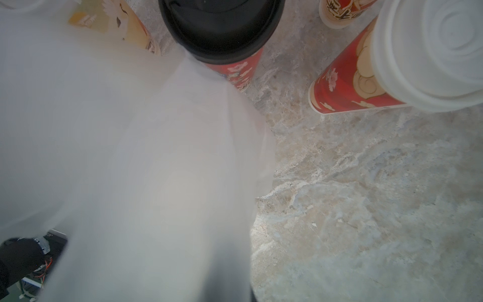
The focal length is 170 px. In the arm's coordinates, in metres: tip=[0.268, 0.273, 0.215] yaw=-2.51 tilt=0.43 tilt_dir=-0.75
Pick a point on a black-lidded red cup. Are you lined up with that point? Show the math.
Black-lidded red cup: pixel (224, 30)
Spot straight below the gripper: (241, 176)
Offset right in the image: about -0.008 m
Offset up in the image: about 0.123 m
Image right, in the arm's axes = (cos(yaw), sin(yaw)) = (cos(-2.51), sin(-2.51)) = (-0.807, -0.590)
Image up, in the arm's axes = (-sin(yaw), cos(yaw)) = (0.590, -0.807)
Move = offset right * image right + offset up * image up = -0.008 * (-0.807, -0.590) + 0.123 * (0.590, -0.807) = (0.079, -0.095) m
Goal = tip + move = (0.268, 0.273) + (0.079, -0.095) = (0.347, 0.178) m
Length of the move = sqrt(0.079^2 + (-0.095)^2) = 0.124 m
Lined up (within 0.02 m)? 0.124 >= 0.02, so no
